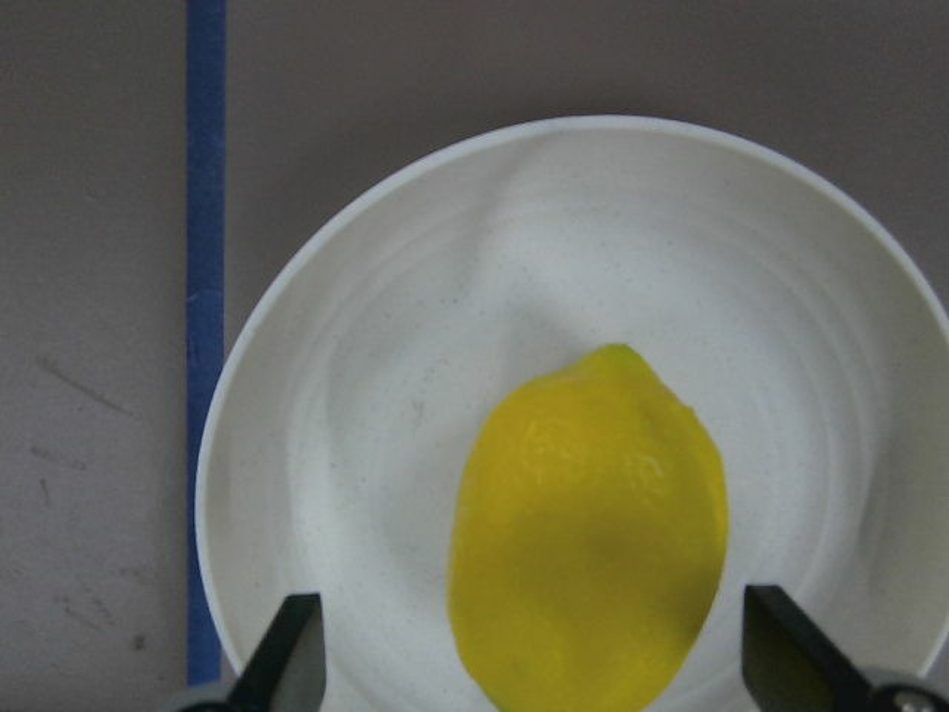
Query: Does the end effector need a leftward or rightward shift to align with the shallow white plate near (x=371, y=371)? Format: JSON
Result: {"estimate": "left"}
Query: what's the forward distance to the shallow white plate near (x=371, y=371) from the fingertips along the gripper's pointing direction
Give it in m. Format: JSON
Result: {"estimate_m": 0.030}
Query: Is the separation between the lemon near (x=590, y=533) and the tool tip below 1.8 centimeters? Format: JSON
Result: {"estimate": false}
